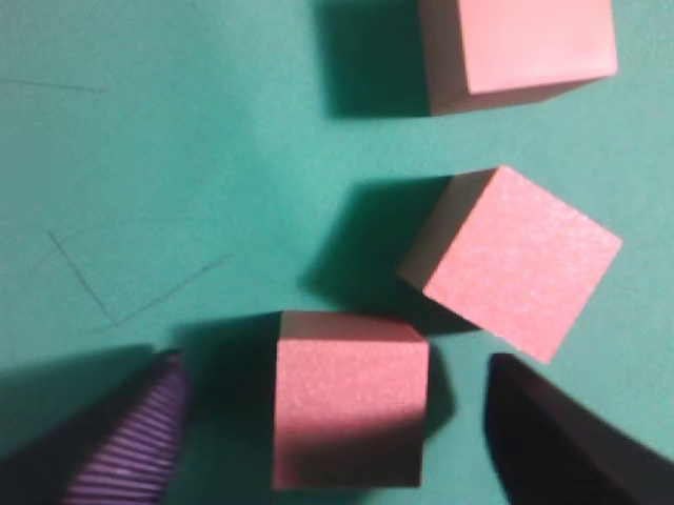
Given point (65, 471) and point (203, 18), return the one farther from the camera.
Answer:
point (203, 18)
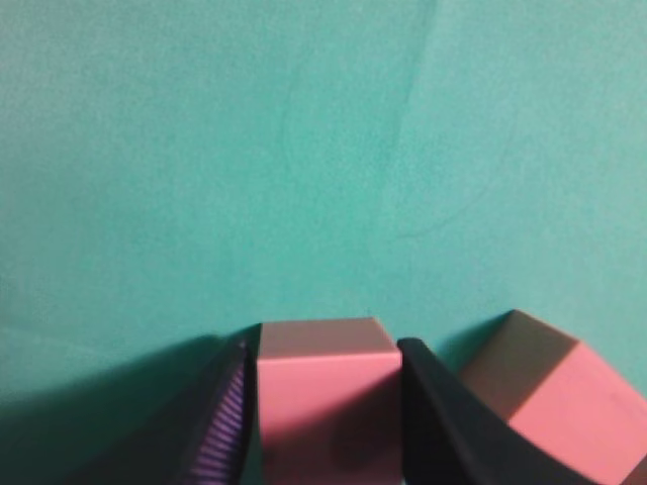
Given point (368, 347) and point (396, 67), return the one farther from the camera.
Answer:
point (396, 67)
